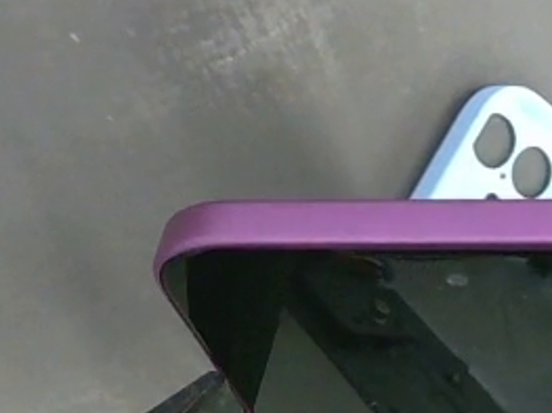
Input: Using depth, how far is the surface at x=150, y=315 from the surface at x=303, y=45, in mm? Use a full sentence.
Output: The distance from the surface at x=150, y=315 to the surface at x=303, y=45 is 79 mm.
Input: what is distance of the surface at x=483, y=55 to the camera
In mm, please. Use a full sentence.
Output: The depth of the surface at x=483, y=55 is 239 mm.
Input: How far apart are the surface at x=238, y=361 and the surface at x=288, y=227 in real space, point to point, in mm? Use a full sentence.
Output: Going straight from the surface at x=238, y=361 to the surface at x=288, y=227 covers 36 mm.
Input: Tell me: the surface at x=511, y=1 or the surface at x=150, y=315, which is nearer the camera? Use a full sentence.
Output: Looking at the surface at x=511, y=1 and the surface at x=150, y=315, what sits nearer the lens is the surface at x=150, y=315.
Input: Which one is less deep in the scene, the surface at x=288, y=227 or the surface at x=168, y=53? Use a full sentence.
Output: Comparing how far the surface at x=288, y=227 and the surface at x=168, y=53 are from the camera, the nearer is the surface at x=288, y=227.
Input: Is the surface at x=303, y=45 less than 400 mm from the camera? (Y/N)
Output: Y
Input: the depth at the surface at x=238, y=361, in mm? Use a full sentence.
Output: From the viewpoint of this photo, the surface at x=238, y=361 is 136 mm away.
